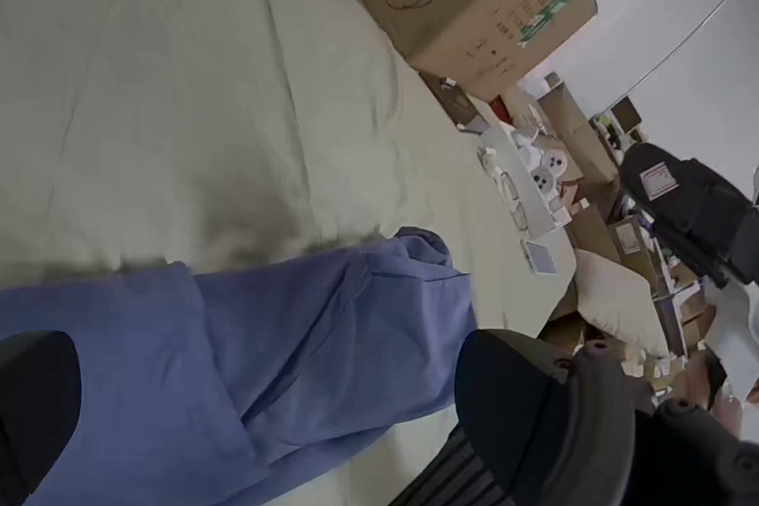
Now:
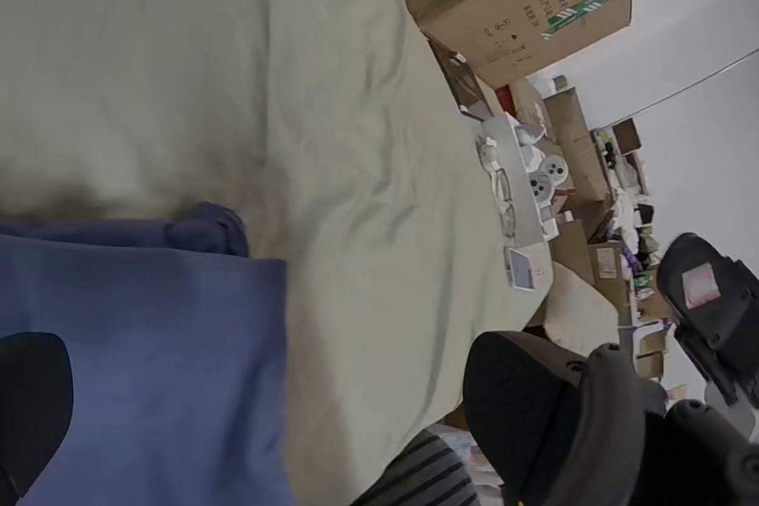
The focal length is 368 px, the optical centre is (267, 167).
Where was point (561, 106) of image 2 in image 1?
[556, 102]
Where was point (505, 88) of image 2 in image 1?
[497, 99]
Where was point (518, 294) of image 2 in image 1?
[542, 280]
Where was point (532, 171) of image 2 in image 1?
[534, 168]
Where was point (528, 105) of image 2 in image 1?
[522, 109]
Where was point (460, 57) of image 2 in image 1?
[450, 81]
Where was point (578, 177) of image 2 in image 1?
[584, 164]
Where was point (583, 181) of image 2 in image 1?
[590, 167]
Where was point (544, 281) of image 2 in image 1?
[567, 265]
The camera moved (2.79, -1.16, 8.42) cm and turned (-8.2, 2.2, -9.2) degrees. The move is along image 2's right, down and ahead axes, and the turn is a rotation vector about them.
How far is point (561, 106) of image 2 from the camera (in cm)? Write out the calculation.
Same point in image 1: (556, 102)
Lens distortion: too large to triangulate
Estimated depth ~ 126.2 cm
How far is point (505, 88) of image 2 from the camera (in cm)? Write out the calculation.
Same point in image 1: (497, 99)
Lens distortion: too large to triangulate
Estimated depth ~ 97.8 cm
